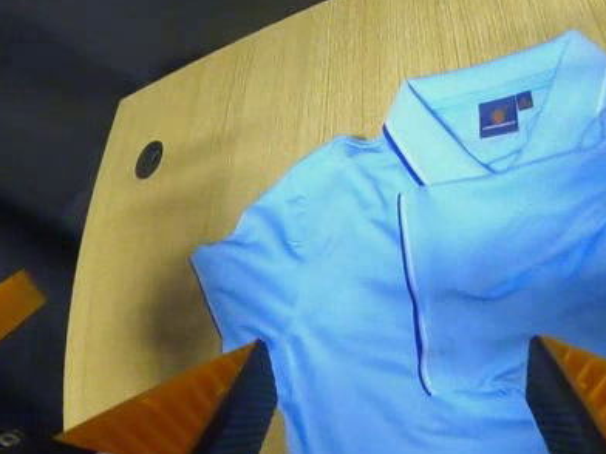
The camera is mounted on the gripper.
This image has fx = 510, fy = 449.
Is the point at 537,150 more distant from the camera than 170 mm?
Yes.
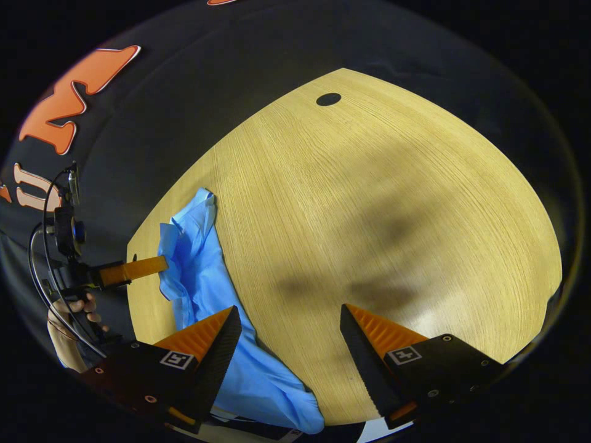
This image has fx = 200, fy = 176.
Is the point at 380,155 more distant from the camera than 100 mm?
Yes.
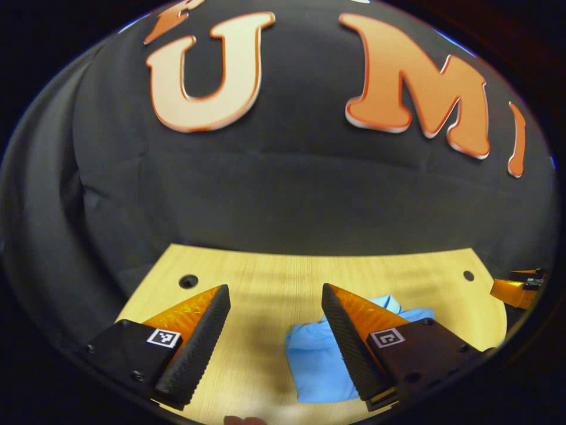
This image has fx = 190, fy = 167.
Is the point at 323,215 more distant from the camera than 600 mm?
No.
